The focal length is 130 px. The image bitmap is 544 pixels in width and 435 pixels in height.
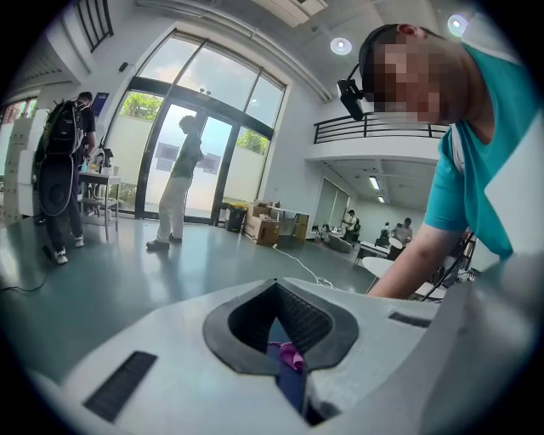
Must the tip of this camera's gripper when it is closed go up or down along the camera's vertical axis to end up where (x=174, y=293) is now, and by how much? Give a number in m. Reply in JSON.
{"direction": "down", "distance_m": 0.570}

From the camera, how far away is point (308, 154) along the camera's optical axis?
3.66m

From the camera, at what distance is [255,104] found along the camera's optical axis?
2726 millimetres

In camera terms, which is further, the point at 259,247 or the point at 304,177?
the point at 304,177

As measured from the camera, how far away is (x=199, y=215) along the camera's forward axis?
2655mm

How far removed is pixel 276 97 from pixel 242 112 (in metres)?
1.39

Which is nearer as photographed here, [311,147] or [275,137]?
[275,137]

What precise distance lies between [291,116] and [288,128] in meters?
0.42

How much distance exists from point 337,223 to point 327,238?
1824mm

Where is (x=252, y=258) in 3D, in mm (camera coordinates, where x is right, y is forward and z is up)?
(-314, 1790, -623)

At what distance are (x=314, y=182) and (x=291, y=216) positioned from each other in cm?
157.7

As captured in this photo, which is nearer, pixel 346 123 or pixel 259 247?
pixel 259 247

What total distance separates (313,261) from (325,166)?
3.68 metres

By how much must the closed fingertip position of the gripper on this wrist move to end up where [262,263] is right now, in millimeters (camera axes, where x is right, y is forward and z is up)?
(-168, 1604, -615)

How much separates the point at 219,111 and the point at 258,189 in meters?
2.10

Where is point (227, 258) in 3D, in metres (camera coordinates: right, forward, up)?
(-0.613, 1.601, -0.571)

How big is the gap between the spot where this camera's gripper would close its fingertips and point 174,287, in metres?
1.24

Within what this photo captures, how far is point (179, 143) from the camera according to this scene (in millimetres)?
2043

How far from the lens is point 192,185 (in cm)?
242.5

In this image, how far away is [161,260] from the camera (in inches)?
42.82

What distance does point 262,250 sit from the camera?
86.80 inches

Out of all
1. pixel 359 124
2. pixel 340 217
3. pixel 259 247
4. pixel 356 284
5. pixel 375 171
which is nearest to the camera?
pixel 356 284

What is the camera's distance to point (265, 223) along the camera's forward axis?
8.134 feet

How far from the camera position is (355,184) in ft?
17.66

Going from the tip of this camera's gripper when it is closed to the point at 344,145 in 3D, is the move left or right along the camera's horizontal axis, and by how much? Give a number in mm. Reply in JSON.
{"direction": "right", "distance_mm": 1750}

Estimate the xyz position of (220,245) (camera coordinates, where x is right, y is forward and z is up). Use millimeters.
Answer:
(-850, 1944, -472)

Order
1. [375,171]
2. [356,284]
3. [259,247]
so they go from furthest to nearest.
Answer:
[375,171], [259,247], [356,284]
